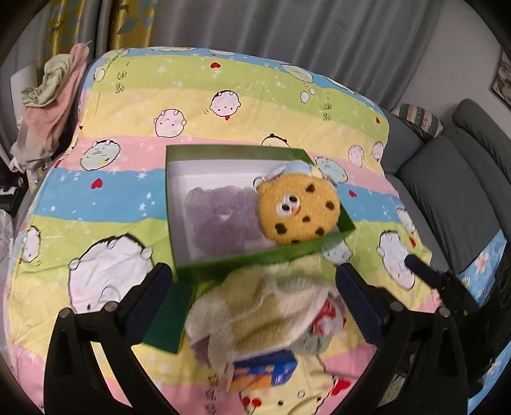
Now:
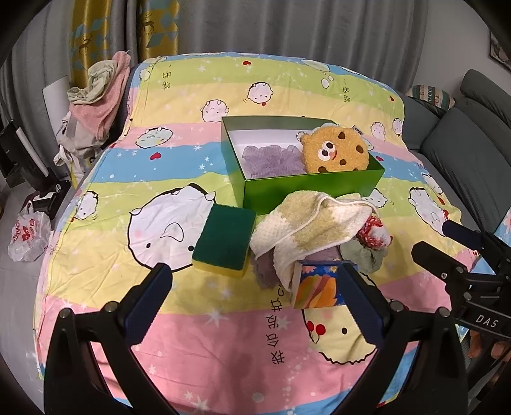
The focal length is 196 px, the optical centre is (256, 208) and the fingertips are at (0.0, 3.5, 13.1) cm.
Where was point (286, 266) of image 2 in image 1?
[219, 361]
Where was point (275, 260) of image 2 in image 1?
[209, 351]
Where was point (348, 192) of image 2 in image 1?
[307, 253]
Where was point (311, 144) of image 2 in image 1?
[270, 197]
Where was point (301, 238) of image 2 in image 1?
[238, 330]
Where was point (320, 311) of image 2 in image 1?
[256, 391]
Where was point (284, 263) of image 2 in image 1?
[217, 357]
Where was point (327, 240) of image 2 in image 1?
[266, 340]
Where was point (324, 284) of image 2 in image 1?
[259, 378]
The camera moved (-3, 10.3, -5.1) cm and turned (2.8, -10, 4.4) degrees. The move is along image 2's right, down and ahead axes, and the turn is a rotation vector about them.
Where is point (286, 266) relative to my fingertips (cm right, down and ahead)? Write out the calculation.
Same point in image 1: (219, 361)
Lens distortion: too large to triangulate
Depth ~ 19.4 cm
Right of the camera ~ 3.1 cm
Down from the camera ~ 5.9 cm
Offset = (right, down, depth) - fingertips = (3.1, 5.9, 19.4) - (0.0, 3.5, 13.1) = (3.1, 2.4, 6.3) cm
Between the fingers? no
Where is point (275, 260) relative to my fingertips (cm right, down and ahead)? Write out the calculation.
Same point in image 1: (209, 351)
Lens distortion: too large to triangulate
Depth ~ 20.3 cm
Right of the camera = (x - centre x) * depth / focal length = (275 - 256) * 20.3 / 196 = 2.0 cm
Down from the camera = (y - centre y) * depth / focal length = (260 - 208) * 20.3 / 196 = 5.4 cm
Offset = (right, down, depth) - fingertips = (2.0, 5.4, 20.3) - (0.0, 3.5, 13.1) = (2.0, 1.9, 7.2) cm
Between the fingers? no
